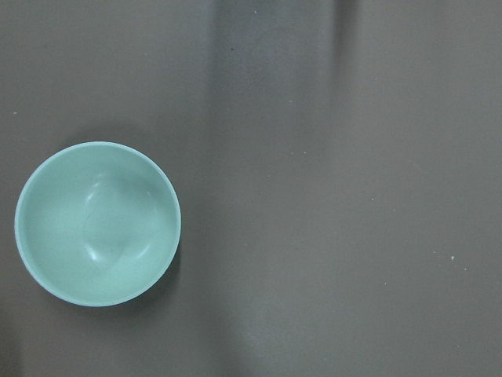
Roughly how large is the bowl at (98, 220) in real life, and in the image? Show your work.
Actual span ≈ 13.2 cm
Opposite edges: (15, 223), (180, 223)
Span in the image = 180 - 15 = 165 px
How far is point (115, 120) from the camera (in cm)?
35.5
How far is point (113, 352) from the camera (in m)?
0.349
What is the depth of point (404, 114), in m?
0.369
